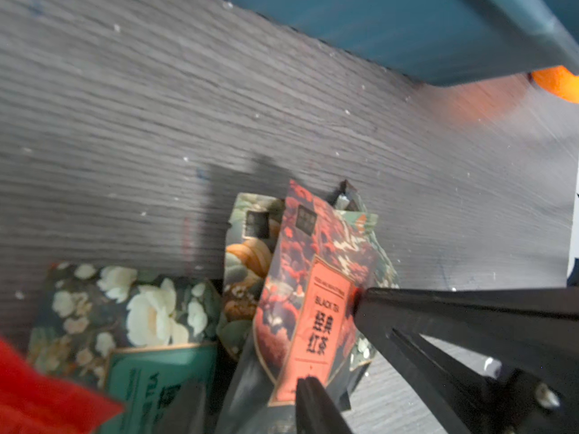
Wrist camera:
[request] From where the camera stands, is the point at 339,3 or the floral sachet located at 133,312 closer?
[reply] floral sachet located at 133,312
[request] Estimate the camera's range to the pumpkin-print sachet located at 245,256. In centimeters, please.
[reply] 10
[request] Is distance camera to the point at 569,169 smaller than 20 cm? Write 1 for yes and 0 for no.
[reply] 0
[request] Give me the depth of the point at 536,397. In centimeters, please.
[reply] 11
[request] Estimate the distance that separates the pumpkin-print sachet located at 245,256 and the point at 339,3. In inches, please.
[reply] 3
